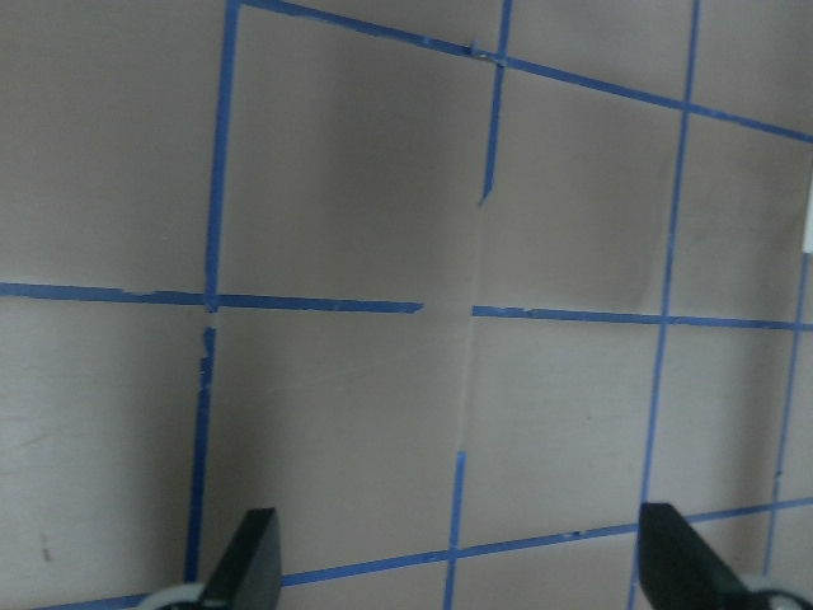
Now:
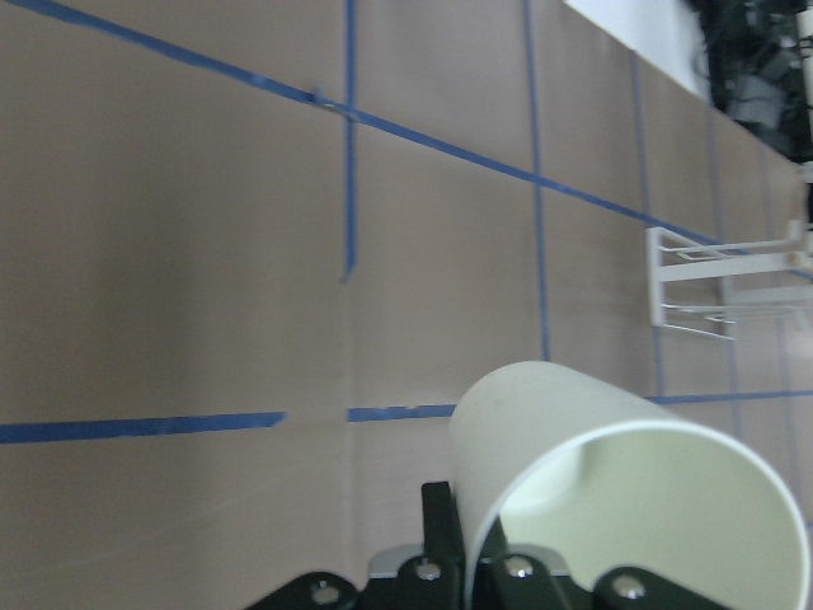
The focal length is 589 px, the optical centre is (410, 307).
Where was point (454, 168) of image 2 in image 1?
[593, 99]
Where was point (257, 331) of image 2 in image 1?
[405, 240]
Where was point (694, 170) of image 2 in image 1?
out of view
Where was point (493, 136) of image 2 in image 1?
[640, 65]
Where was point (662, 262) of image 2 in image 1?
out of view
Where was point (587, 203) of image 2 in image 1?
[743, 128]
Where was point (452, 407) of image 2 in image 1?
[564, 312]
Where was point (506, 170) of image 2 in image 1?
[650, 98]
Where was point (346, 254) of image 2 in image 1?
[482, 181]
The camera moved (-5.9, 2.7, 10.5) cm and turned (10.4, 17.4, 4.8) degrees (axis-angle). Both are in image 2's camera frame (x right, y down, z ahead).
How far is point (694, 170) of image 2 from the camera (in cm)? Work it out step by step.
Match in image 1: out of view, so can't triangulate
Estimated depth ≈ 89.2 cm
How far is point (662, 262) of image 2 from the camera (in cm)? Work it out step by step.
Match in image 1: out of view, so can't triangulate
Estimated depth ≈ 80.4 cm
